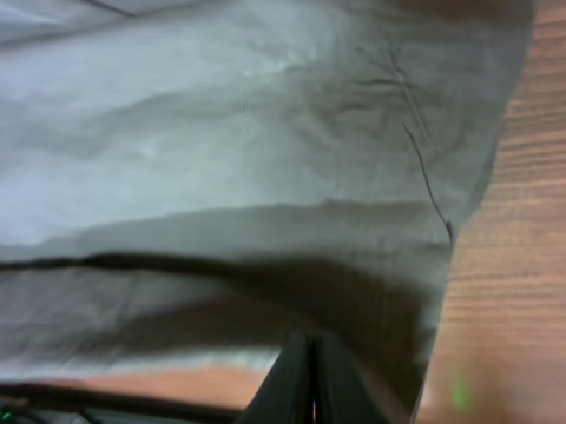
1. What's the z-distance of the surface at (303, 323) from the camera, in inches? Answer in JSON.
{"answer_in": 9.6}
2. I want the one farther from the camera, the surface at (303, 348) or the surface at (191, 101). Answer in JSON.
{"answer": "surface at (191, 101)"}
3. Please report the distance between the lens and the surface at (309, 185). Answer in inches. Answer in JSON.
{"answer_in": 7.5}
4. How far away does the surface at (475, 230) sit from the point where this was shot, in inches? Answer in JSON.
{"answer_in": 7.4}
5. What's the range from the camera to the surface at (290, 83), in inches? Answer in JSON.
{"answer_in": 6.4}
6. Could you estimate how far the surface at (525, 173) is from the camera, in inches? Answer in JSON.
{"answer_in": 6.4}
